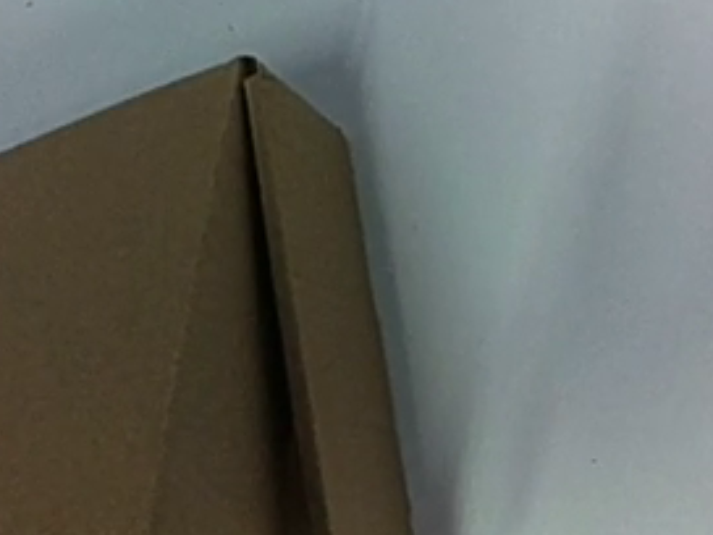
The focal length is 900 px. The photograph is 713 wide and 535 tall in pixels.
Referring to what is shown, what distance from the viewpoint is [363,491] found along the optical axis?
23.8 centimetres

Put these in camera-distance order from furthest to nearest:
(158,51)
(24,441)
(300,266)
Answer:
1. (158,51)
2. (300,266)
3. (24,441)

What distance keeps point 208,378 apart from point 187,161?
0.066 meters

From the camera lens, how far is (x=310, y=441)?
0.218 metres

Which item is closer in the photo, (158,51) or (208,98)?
(208,98)

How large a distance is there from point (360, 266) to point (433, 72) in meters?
0.069

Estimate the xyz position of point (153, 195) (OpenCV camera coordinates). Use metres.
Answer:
(-0.055, -0.019, 0.239)

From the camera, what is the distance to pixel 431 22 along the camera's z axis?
294 millimetres

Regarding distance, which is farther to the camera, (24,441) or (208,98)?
(208,98)

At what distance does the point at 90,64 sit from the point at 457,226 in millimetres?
176

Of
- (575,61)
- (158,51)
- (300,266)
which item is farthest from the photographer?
(158,51)

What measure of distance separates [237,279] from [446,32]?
121mm

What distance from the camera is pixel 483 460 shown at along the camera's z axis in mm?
262

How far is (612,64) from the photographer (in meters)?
0.267

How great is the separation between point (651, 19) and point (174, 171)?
15.2 cm

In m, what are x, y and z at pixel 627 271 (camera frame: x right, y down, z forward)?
(0.079, 0.002, 0.255)

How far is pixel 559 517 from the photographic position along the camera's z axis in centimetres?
25.0

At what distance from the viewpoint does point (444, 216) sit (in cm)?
28.1

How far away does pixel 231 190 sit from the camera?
0.234m

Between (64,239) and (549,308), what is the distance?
14.2cm

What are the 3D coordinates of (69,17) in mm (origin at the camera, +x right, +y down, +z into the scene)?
(-124, -107, 366)

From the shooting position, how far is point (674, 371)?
24.4 centimetres

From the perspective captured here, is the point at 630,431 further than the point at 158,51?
No
